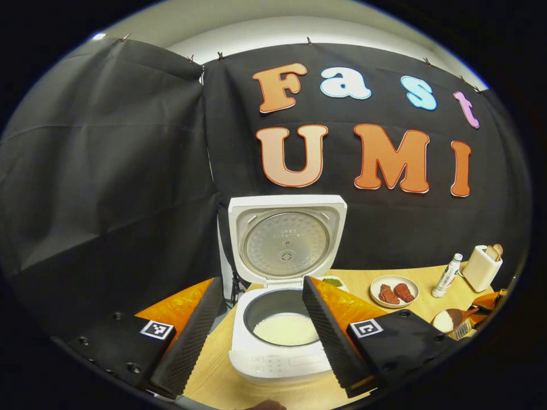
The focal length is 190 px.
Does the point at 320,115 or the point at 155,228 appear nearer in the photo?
the point at 155,228

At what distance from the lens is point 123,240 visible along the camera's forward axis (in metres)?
0.437

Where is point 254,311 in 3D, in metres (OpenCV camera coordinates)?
(-0.037, 0.278, 0.350)

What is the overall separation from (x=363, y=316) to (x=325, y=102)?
83.6cm

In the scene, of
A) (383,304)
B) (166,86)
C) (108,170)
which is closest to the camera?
(108,170)

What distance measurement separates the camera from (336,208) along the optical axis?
340 mm

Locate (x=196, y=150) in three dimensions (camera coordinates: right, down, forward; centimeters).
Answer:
(-37.9, -31.6, 81.8)

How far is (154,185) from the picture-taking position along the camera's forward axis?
0.571 m

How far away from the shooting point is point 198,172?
0.838 meters

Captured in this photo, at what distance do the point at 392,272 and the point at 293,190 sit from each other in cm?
62.6

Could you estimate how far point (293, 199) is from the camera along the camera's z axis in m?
0.344

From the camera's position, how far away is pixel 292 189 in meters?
0.817

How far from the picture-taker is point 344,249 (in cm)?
74.9

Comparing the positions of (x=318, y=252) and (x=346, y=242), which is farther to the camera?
(x=346, y=242)

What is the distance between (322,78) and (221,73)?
598 millimetres

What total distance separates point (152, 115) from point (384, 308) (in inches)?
45.85

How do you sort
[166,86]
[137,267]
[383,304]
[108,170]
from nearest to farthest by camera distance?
[108,170], [383,304], [137,267], [166,86]

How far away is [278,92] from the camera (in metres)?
0.721

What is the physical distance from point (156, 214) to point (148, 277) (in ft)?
0.934

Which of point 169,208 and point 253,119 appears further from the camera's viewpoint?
point 253,119

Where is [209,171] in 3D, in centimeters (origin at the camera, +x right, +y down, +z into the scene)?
(-33.8, -20.5, 91.9)

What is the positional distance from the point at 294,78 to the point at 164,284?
1215mm

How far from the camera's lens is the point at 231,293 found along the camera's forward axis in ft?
4.050
